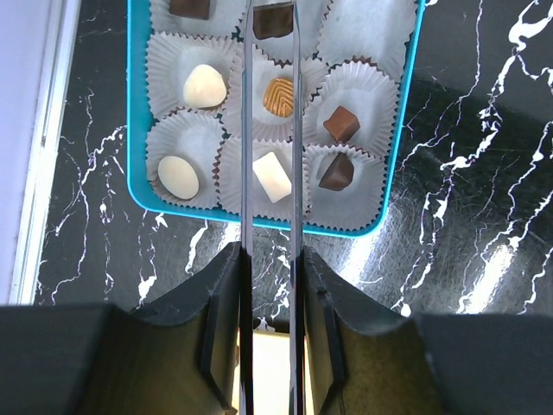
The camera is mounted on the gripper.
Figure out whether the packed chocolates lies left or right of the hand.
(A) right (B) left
(A)
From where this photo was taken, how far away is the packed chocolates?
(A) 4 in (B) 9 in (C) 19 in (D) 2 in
(B)
